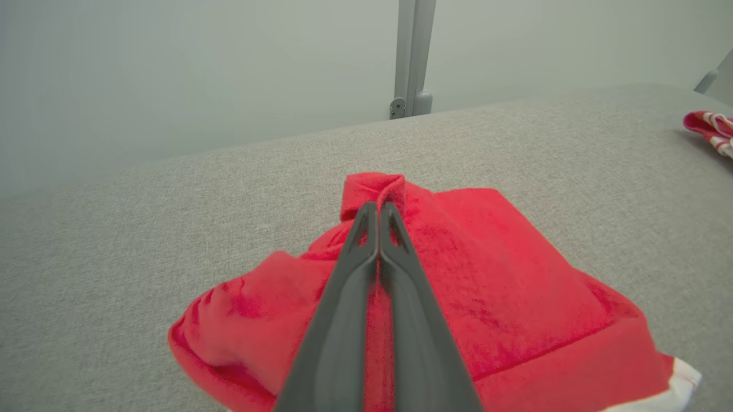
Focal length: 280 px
> Identify whichever of point (260, 217) and point (141, 373) lies farther from the camera.
It's point (260, 217).
> How much distance separates the camera from point (308, 228)?
Looks like 22.3 cm.
> What depth does the camera see point (651, 166) at?
Approximately 27.0 cm.
